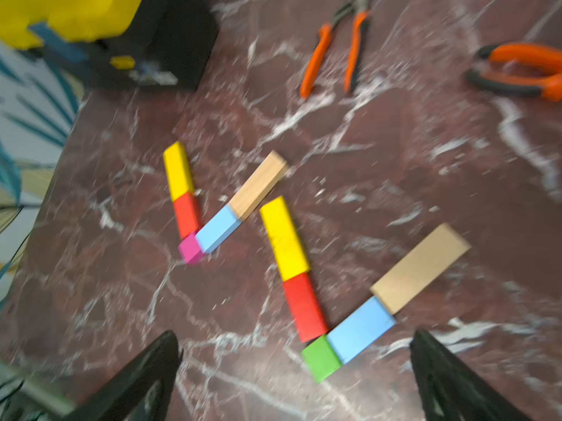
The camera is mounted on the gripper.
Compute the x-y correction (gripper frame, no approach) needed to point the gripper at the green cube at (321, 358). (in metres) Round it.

right 0.03 m, down 0.14 m

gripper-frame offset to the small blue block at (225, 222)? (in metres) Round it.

left 0.09 m, down 0.07 m, forward 0.21 m

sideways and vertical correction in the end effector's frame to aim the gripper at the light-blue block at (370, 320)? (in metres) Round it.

right 0.07 m, down 0.11 m

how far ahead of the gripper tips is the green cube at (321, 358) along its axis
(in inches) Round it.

approximately 3 in

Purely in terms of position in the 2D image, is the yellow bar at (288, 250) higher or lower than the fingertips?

higher

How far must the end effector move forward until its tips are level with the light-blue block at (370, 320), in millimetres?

approximately 96 mm

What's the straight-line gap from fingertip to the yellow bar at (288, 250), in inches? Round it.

approximately 7 in

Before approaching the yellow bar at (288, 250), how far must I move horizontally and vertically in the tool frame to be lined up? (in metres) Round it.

left 0.01 m, down 0.08 m

